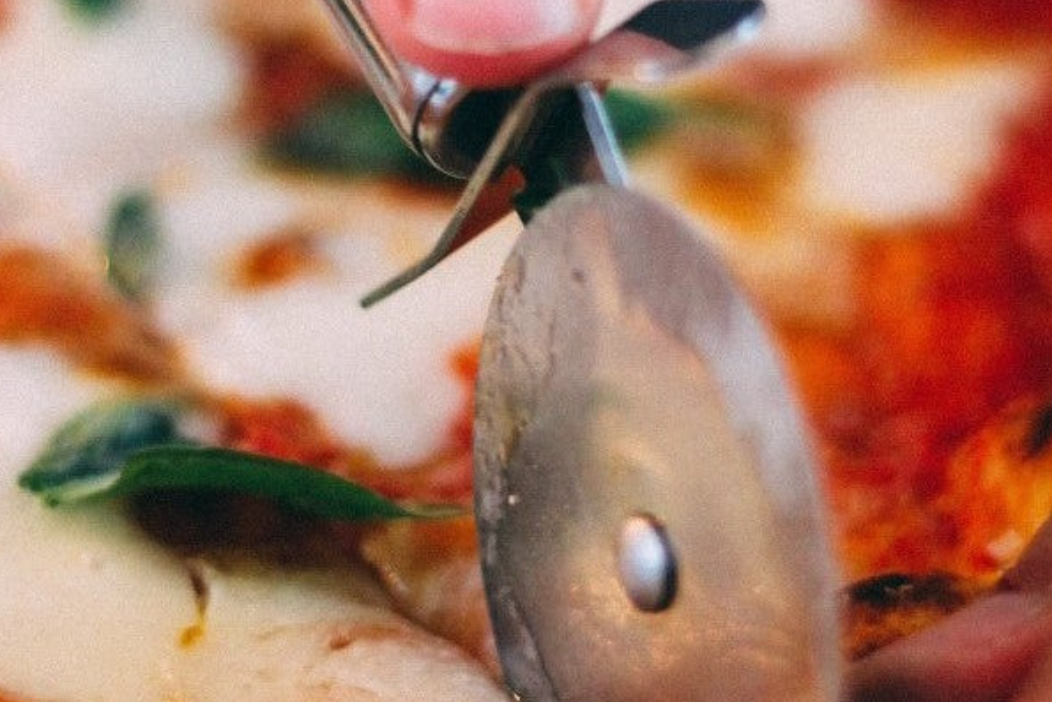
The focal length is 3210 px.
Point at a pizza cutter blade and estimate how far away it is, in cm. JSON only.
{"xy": [658, 520], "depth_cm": 26.9}
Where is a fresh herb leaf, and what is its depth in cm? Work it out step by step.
Position in the image: (190, 467)
Edge pixels: (48, 446), (462, 510)
Span in pixels = sqrt((462 - 48)**2 + (510 - 446)**2) = 419 px
True span ~ 4.1 cm
Distance from the camera = focal length * true span / span in pixels = 3210 * 4.1 / 419 = 31.4 cm
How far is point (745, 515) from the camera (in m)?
0.259
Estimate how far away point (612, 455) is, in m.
0.273
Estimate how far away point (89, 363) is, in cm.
35.0
